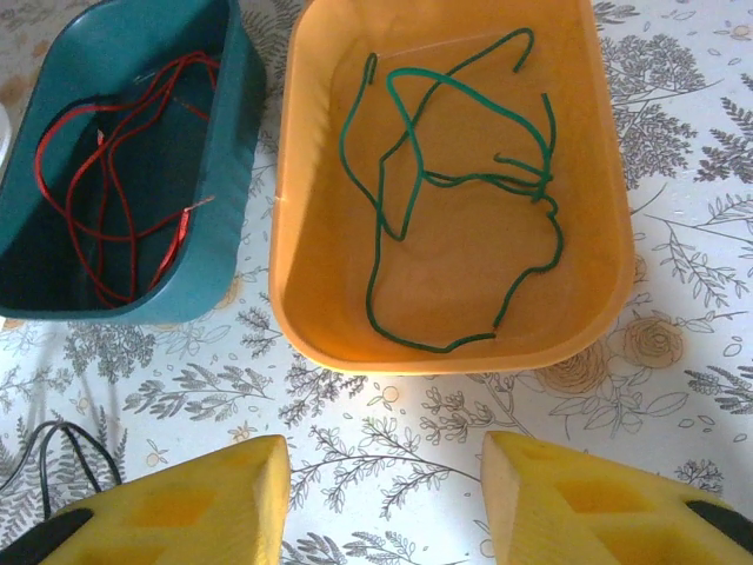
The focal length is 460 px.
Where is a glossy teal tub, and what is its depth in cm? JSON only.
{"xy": [186, 159], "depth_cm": 35.2}
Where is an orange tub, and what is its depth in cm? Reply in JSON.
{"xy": [445, 279], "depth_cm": 26.6}
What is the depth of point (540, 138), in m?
0.272
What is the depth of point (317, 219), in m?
0.270
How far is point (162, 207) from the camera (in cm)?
34.4
